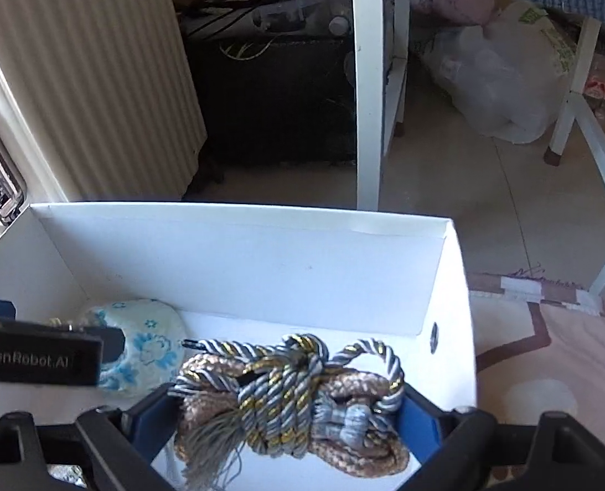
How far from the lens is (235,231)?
0.223 meters

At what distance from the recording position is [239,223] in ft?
0.714

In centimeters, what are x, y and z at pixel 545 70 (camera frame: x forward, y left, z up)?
(68.3, -50.2, 37.4)

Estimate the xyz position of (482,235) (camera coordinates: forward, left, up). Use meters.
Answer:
(0.647, -0.306, 0.022)

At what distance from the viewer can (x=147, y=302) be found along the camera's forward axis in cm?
28.1

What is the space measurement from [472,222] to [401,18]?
40.3 cm

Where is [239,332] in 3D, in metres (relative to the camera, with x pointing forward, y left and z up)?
(0.278, 0.044, -0.060)

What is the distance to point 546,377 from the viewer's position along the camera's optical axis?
9.76 inches

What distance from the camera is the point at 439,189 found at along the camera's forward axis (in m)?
0.704

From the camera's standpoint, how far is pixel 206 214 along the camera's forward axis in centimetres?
21.5

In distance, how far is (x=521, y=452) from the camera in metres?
0.074

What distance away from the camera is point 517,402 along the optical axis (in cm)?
23.6

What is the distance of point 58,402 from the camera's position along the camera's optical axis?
0.245 m
